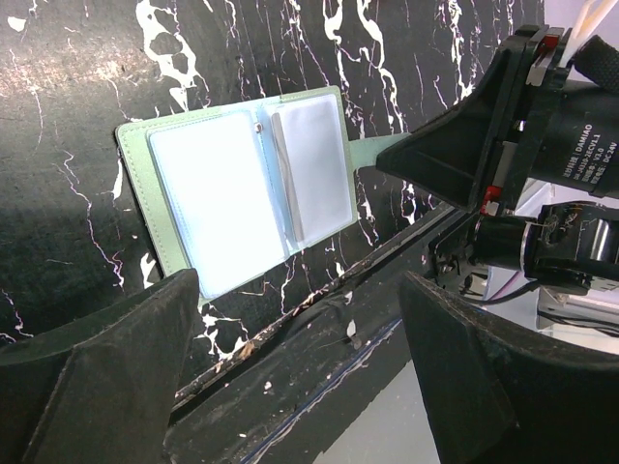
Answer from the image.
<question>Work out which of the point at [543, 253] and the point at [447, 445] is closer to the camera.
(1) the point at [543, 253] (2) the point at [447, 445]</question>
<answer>2</answer>
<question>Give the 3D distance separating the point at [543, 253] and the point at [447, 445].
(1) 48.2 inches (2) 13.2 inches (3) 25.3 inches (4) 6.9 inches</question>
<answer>2</answer>
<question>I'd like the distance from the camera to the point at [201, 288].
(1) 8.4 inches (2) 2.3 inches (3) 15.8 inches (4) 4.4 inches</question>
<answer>1</answer>
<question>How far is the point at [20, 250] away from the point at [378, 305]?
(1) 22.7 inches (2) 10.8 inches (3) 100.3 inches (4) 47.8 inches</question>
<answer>2</answer>
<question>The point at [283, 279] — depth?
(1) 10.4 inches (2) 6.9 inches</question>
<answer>1</answer>
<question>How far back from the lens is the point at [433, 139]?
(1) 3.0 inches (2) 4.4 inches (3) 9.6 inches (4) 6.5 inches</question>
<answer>3</answer>
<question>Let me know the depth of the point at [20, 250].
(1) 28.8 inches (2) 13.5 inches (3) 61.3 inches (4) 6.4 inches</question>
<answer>4</answer>
